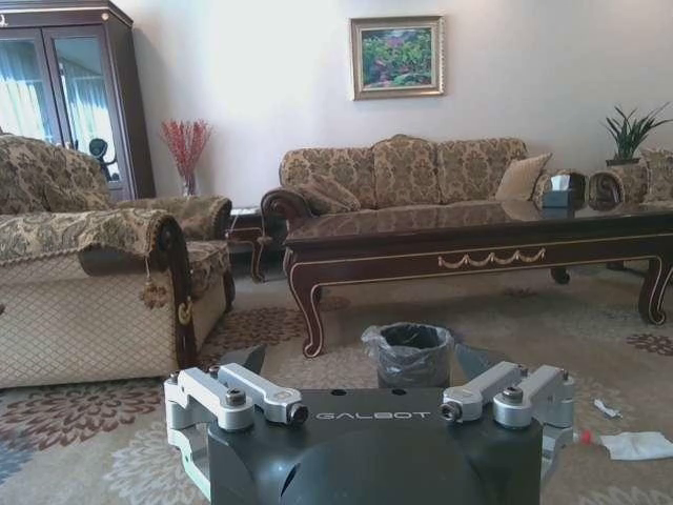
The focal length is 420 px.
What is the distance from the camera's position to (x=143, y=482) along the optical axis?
105.8 cm

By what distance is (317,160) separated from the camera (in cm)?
335.3

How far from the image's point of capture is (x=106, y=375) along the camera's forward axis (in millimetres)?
1511

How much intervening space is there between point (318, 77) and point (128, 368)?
2847mm

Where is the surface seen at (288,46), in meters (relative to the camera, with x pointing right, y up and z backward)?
(-0.418, 1.763, -3.449)

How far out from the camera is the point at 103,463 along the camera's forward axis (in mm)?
1142

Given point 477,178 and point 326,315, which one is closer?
point 326,315

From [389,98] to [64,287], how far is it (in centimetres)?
295.3

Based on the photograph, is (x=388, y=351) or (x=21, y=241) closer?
(x=388, y=351)

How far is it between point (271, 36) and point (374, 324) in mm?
2671

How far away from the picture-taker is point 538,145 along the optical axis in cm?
368.6

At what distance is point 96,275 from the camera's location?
4.472 feet

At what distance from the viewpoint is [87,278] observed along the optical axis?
4.615 feet

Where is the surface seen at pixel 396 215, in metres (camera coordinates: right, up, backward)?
(0.305, 0.223, -2.177)

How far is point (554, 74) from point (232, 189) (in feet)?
9.78

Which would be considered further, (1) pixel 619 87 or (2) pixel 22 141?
(1) pixel 619 87

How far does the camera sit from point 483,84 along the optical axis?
3.58 meters

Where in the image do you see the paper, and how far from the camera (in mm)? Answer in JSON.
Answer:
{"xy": [637, 445], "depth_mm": 1062}
